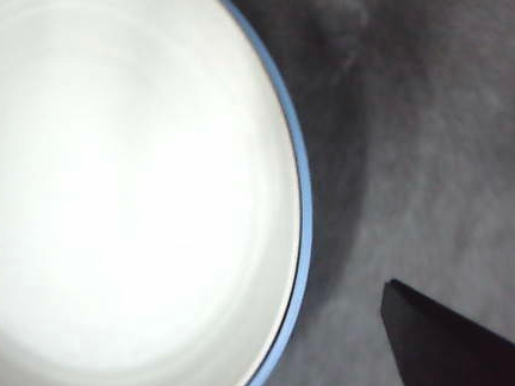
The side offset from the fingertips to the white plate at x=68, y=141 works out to five centimetres to the left.
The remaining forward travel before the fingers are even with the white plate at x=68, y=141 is twelve centimetres.
